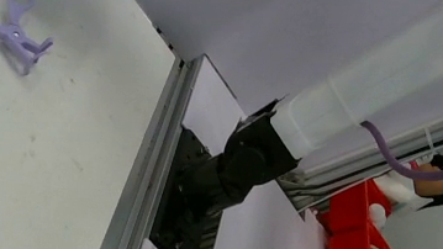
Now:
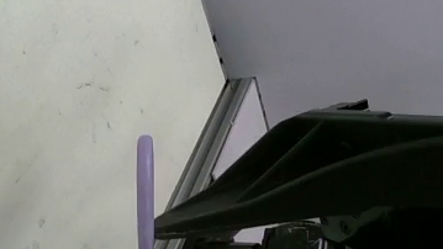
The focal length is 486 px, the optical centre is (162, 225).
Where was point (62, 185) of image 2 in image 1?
[43, 116]
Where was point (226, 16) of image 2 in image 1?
[163, 11]
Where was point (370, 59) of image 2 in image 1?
[286, 3]
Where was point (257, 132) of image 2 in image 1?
[222, 97]
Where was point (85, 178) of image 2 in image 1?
[61, 113]
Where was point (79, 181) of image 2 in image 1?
[57, 115]
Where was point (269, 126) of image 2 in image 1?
[234, 92]
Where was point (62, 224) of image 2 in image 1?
[49, 142]
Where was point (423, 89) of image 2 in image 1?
[338, 11]
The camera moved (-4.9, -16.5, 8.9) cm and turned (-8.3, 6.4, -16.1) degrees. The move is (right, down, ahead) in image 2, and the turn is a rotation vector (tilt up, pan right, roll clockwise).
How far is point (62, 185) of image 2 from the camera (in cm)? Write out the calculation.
In image 1: (43, 116)
Lens distortion: small
Corrected for the turn = (43, 116) rotated by (8.3, -6.4, 16.1) degrees = (25, -5)
Parallax in y = -5 - 185 = -190 px
Pixels from centre = -5 - 225 = -230 px
Depth = (focal length · move down - pixels from centre · move ahead) / parallax = (486 · (-16.5) - (-230) · 8.9) / (-190) = (-8019 - (-2047)) / (-190) = -5972 / (-190) = 31.4 cm
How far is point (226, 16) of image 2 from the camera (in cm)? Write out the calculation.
In image 1: (163, 11)
Lens distortion: small
Corrected for the turn = (163, 11) rotated by (8.3, -6.4, 16.1) degrees = (182, -77)
Parallax in y = -77 - 16 = -93 px
Pixels from centre = -77 - 225 = -302 px
Depth = (focal length · move down - pixels from centre · move ahead) / parallax = (486 · (-16.5) - (-302) · 8.9) / (-93) = (-8019 - (-2687.8)) / (-93) = -5331.2 / (-93) = 57.3 cm
